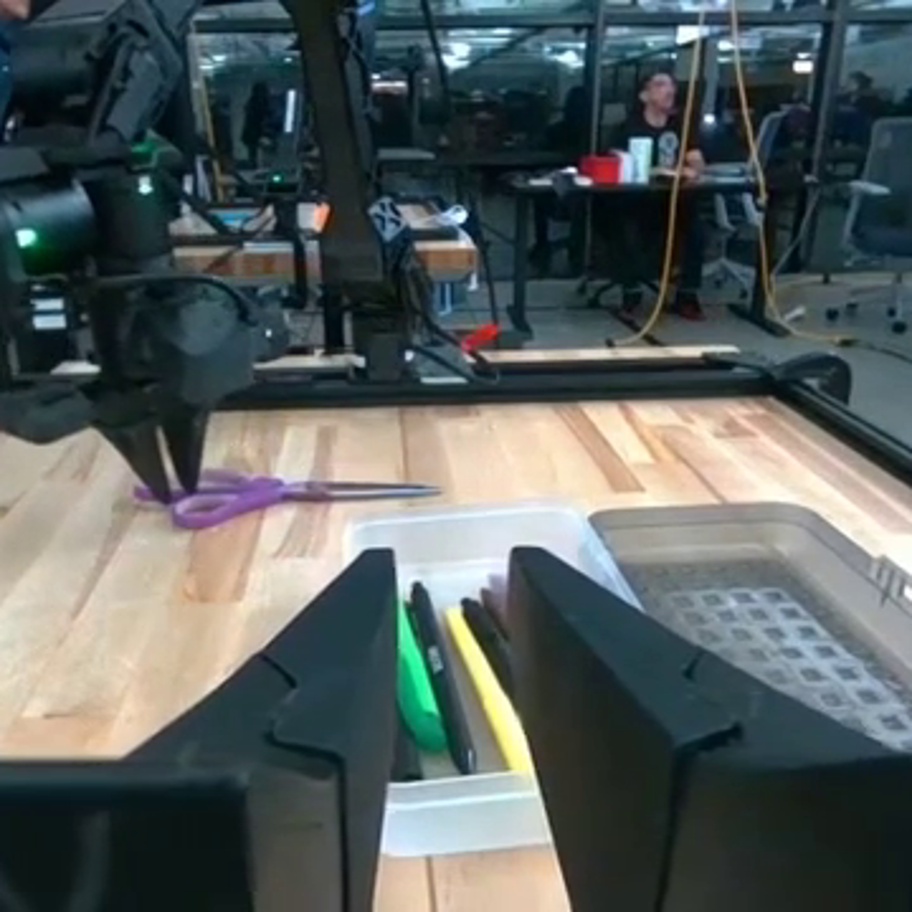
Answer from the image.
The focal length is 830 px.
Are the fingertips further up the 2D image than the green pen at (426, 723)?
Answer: Yes.
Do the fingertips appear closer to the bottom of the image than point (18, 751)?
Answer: No.
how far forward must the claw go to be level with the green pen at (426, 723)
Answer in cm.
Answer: For the fingertips to be even with the green pen at (426, 723), the arm must advance 18.7 cm.
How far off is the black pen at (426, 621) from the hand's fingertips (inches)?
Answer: Distance from the claw tips to the black pen at (426, 621) is estimated at 12.1 in.
